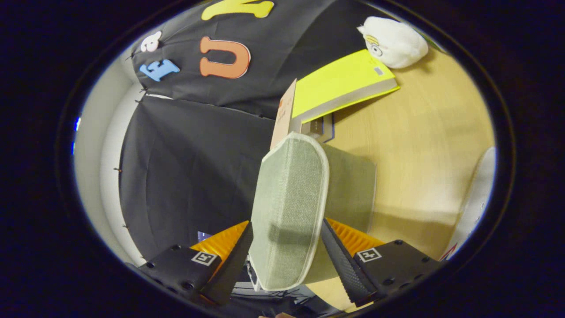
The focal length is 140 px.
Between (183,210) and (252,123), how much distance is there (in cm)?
87.6

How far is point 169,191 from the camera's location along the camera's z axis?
0.746 m

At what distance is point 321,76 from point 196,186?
994 mm

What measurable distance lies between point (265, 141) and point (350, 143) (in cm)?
67.2

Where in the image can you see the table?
[423,145]

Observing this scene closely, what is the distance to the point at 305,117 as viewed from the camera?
1.101 feet

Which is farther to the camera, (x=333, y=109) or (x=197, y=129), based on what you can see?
(x=197, y=129)

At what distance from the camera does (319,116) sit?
0.323m

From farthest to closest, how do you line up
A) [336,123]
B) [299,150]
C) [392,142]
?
[336,123], [392,142], [299,150]

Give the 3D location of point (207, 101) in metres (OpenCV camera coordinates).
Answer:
(-0.528, -0.465, 0.760)

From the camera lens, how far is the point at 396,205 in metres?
0.156

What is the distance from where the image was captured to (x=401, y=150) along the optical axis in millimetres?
168

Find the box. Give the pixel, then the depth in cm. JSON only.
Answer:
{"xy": [351, 185], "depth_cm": 17.6}

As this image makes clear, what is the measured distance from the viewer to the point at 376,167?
0.690 feet

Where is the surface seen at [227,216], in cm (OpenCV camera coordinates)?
(-42.6, 44.5, 88.6)

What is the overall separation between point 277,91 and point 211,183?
77.6cm

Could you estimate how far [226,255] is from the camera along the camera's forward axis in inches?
2.74

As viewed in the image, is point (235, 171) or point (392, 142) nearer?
point (392, 142)

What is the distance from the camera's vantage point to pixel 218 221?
0.860 m
